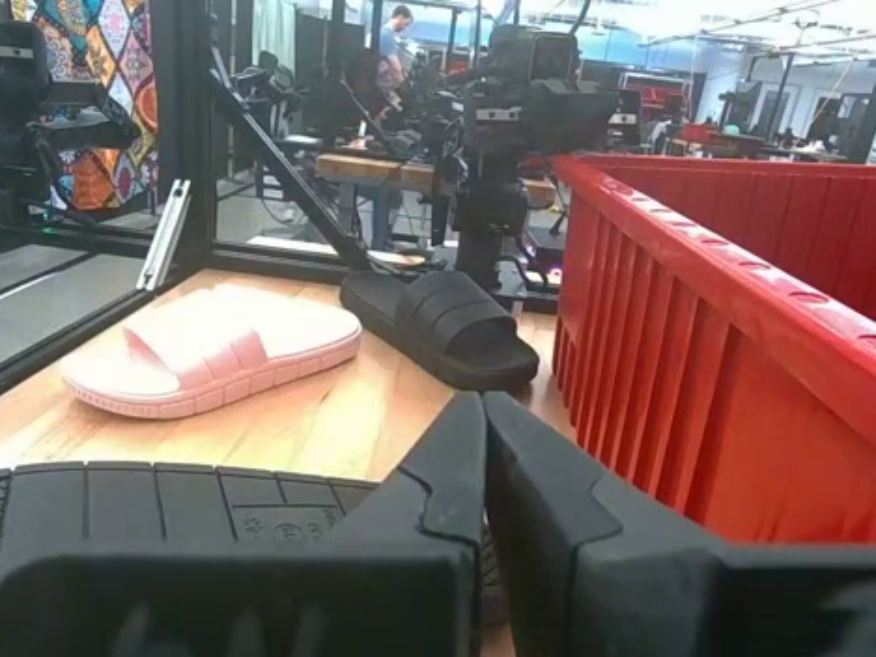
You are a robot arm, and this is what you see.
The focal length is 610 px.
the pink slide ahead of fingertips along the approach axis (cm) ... 34.7
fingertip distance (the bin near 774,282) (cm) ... 11.7
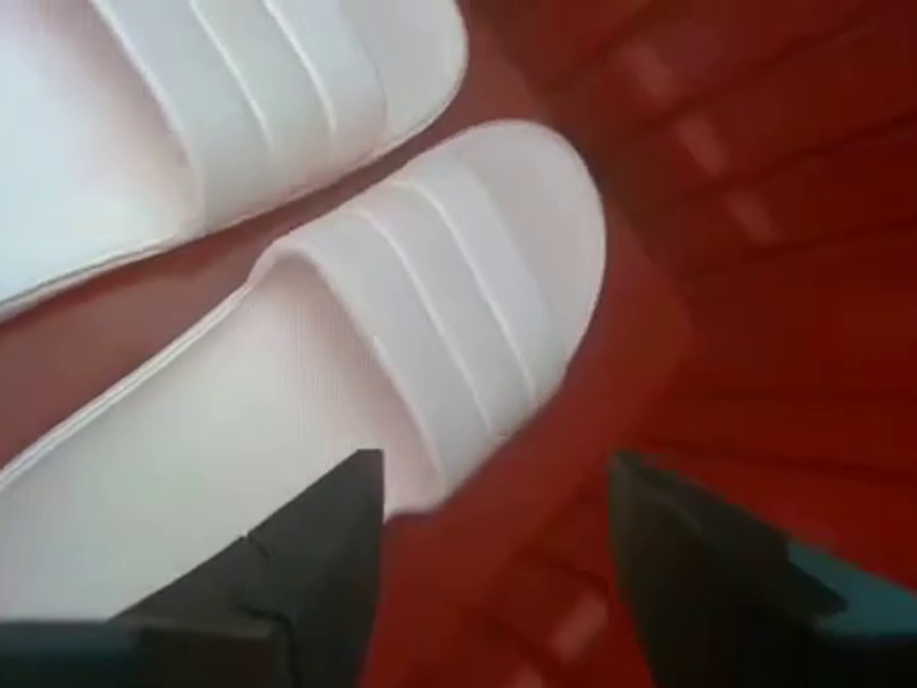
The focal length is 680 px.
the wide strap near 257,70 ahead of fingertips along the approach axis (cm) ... 12.2
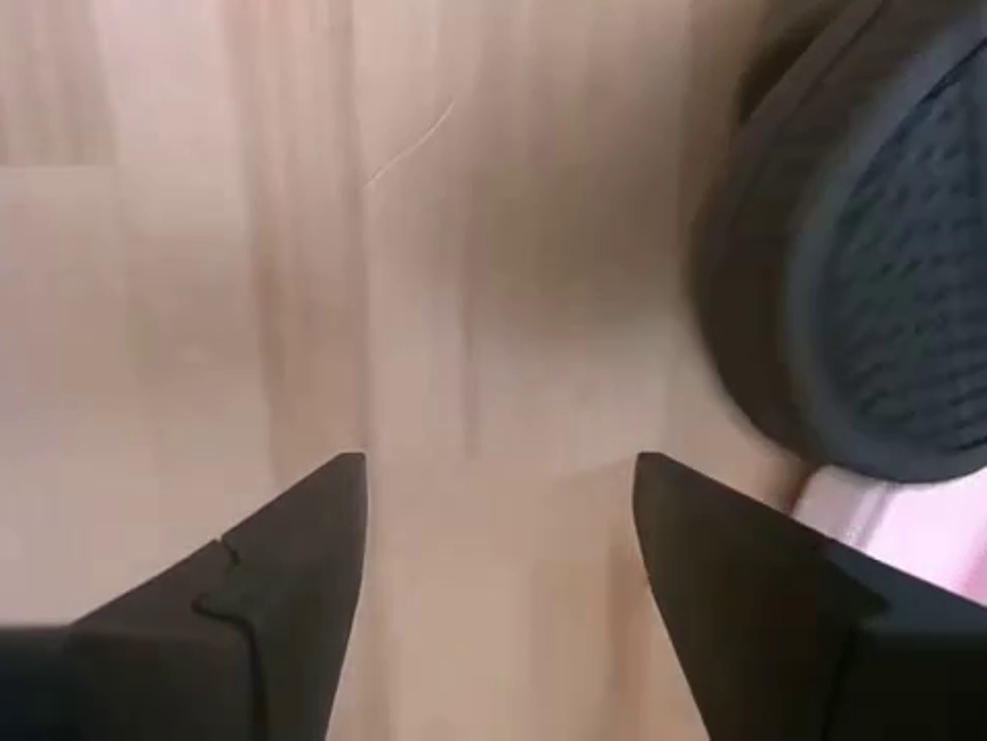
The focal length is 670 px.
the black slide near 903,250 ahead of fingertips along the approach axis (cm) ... 1.1
